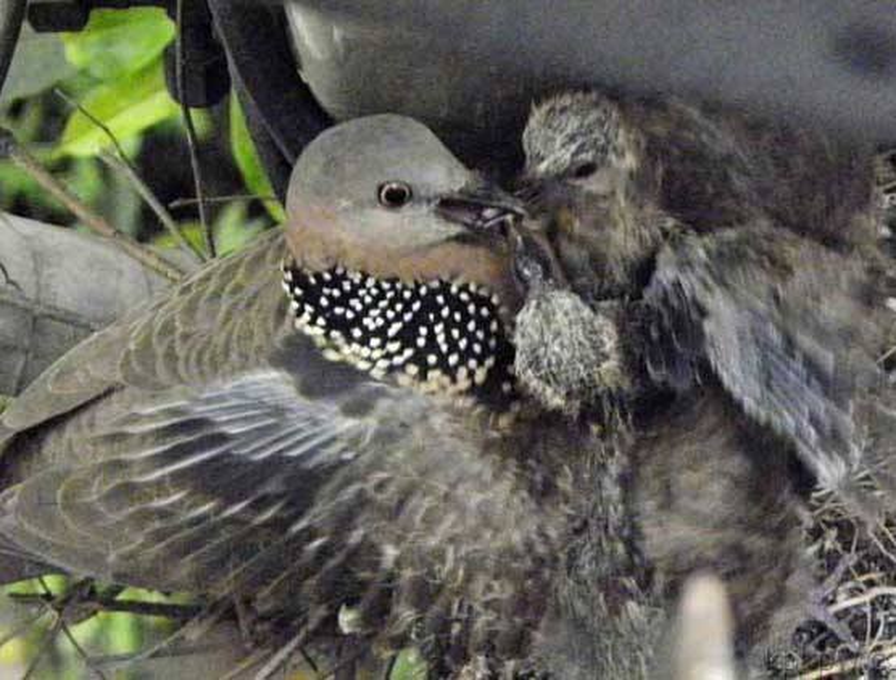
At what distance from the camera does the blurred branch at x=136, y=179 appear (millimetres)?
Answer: About 581 mm
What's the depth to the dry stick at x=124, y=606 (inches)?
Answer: About 20 in
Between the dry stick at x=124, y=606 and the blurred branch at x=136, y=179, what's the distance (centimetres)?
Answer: About 11 cm
